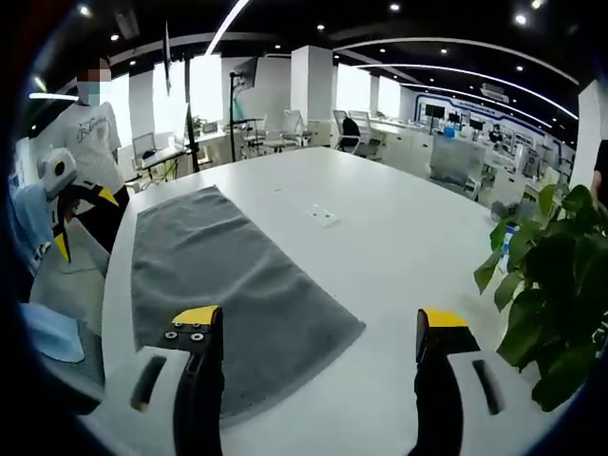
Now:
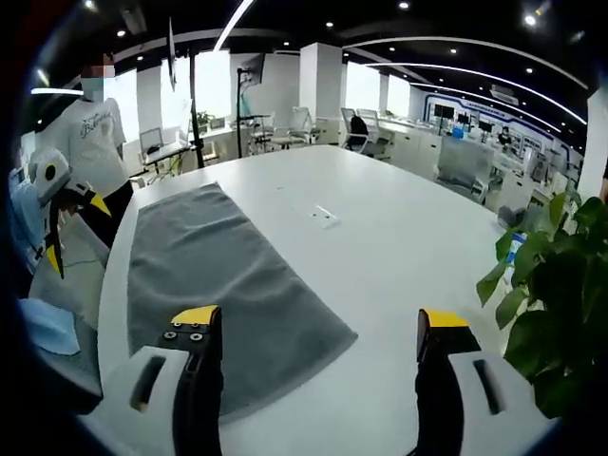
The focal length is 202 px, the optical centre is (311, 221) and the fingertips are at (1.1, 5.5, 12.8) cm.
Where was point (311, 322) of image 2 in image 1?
[318, 316]
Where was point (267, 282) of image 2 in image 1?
[273, 279]
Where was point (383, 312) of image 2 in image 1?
[387, 304]
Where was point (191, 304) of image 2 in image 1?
[197, 304]
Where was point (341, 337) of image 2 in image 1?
[348, 329]
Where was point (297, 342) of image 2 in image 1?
[306, 336]
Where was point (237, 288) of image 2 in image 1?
[244, 286]
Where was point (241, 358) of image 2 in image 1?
[250, 355]
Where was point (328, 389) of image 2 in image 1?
[334, 385]
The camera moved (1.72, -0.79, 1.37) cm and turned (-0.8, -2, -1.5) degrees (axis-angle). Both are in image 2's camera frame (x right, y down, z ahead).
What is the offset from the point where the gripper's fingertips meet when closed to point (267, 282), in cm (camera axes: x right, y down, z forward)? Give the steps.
In image 1: (273, 279)
Lens distortion: small
Corrected for the turn = (273, 279) rotated by (0.8, 2, 1.5) degrees = (279, 275)
Shift in x = 279 - 267 = 12 px
Pixels from centre = 279 - 311 = -32 px
Depth = (focal length * move right - pixels from centre * move ahead) / shift = (202 * 1.72 - (-32) * 1.37) / 12 = (347.44 - (-43.84)) / 12 = 391.28 / 12 = 32.6 cm
Right of the camera: about -7.5 cm
Down from the camera: about 10.3 cm
Offset = (right, down, depth) - fingertips = (-7.5, 10.3, 32.6) - (1.1, 5.5, 12.8) = (-8.6, 4.8, 19.8) cm
Between the fingers? no
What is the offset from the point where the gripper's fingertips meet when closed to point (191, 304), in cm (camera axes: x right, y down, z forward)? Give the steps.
In image 1: (197, 304)
Lens distortion: too large to triangulate
Depth: about 27.1 cm
Right of the camera: about -20.0 cm
Down from the camera: about 13.8 cm
Offset = (right, down, depth) - fingertips = (-20.0, 13.8, 27.1) - (1.1, 5.5, 12.8) = (-21.1, 8.3, 14.3) cm
Between the fingers? no
